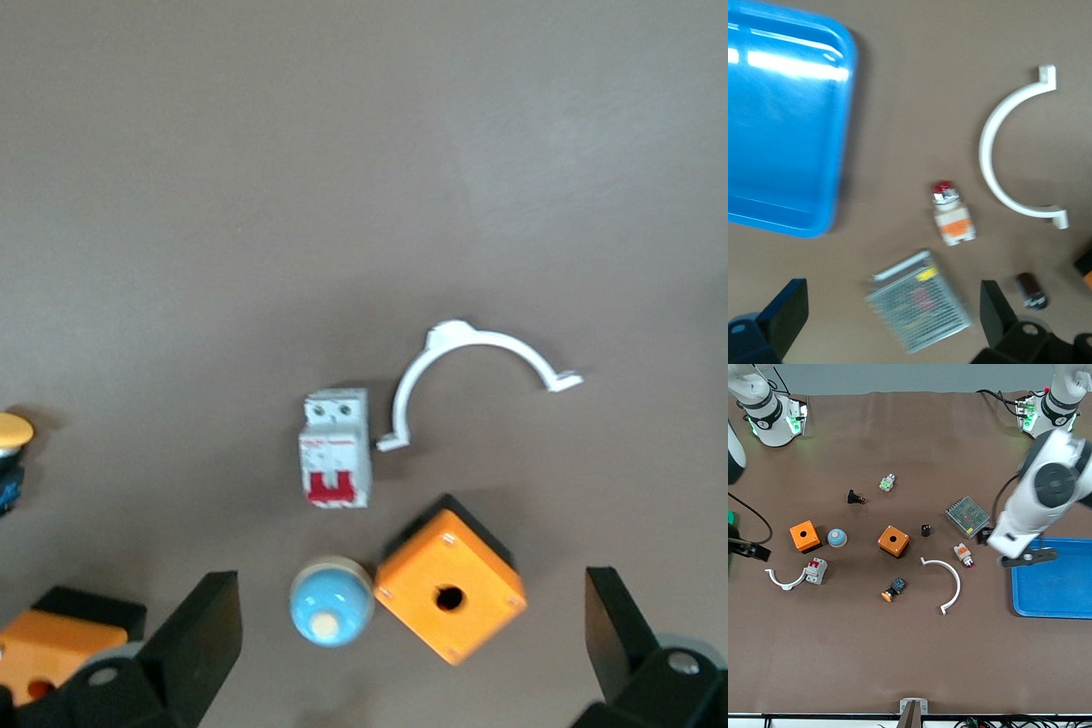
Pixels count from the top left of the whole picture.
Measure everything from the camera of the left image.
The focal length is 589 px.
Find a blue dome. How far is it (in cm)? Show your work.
Location: (330, 603)
Edge pixels: (331, 556), (331, 646)
Size in pixels = 646 - 556 = 90 px
True size ~ 6.6 cm
Depth = focal length * true size / size in pixels = 589 * 6.6 / 90 = 43.2 cm
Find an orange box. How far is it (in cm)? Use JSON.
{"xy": [450, 583], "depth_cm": 39.9}
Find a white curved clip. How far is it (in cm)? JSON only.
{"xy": [450, 336], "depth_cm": 41.3}
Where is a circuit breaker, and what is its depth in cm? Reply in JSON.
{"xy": [337, 446], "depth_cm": 37.7}
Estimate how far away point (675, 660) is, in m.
0.10
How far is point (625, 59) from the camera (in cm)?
38.7
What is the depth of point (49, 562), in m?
0.46
